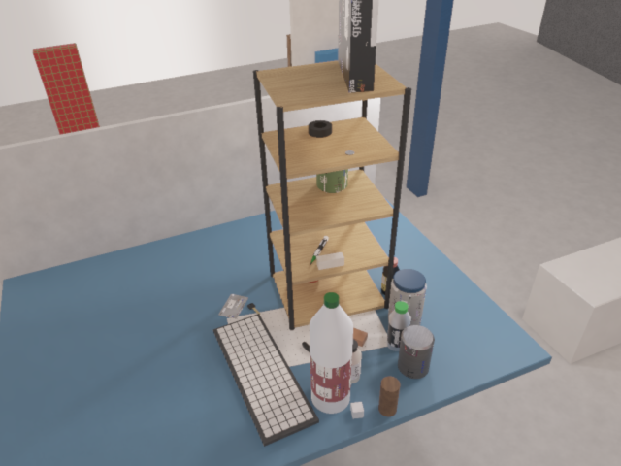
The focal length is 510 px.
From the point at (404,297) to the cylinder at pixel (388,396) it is 261 mm.
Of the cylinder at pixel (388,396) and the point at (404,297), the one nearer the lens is the cylinder at pixel (388,396).
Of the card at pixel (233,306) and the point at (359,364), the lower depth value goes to the point at (359,364).
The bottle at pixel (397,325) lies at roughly 1221 mm from the camera.
